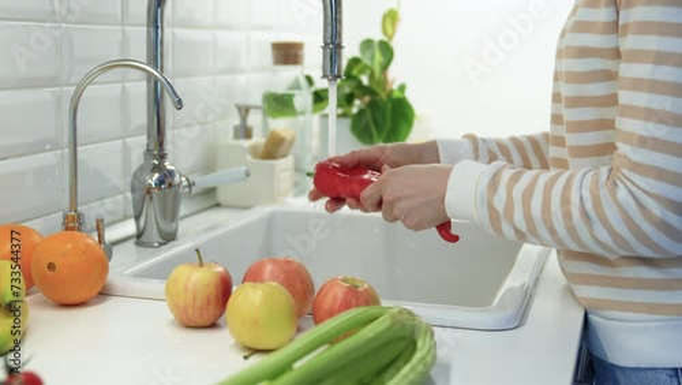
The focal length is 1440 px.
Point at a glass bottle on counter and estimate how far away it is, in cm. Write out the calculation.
Location: (289, 100)
Opposite edges: (281, 43), (300, 171)
Size in the image = √((300 − 281)² + (171 − 43)²) = 129 px
Real size ≈ 20.5 cm
Depth = focal length × real size ÷ size in the image = 1440 × 20.5 ÷ 129 = 228.8 cm
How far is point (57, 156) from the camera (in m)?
1.744
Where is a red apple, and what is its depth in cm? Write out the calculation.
Location: (198, 292)
Opposite edges: (180, 322), (216, 264)
Size in the image = √((216 − 180)² + (322 − 264)²) = 68 px
Real size ≈ 7.0 cm
Depth = focal length × real size ÷ size in the image = 1440 × 7.0 ÷ 68 = 148.2 cm
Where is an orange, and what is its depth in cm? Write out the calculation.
Location: (70, 266)
Opposite edges: (32, 262), (108, 272)
Size in the image = √((108 − 32)² + (272 − 262)²) = 77 px
Real size ≈ 8.1 cm
Depth = focal length × real size ÷ size in the image = 1440 × 8.1 ÷ 77 = 151.5 cm
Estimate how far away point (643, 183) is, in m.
1.409
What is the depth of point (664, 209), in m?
1.414
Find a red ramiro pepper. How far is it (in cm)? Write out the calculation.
Location: (355, 187)
Opposite edges: (315, 168), (458, 236)
Size in the image = √((458 − 315)² + (236 − 168)²) = 158 px
Real size ≈ 18.3 cm
Depth = focal length × real size ÷ size in the image = 1440 × 18.3 ÷ 158 = 166.8 cm
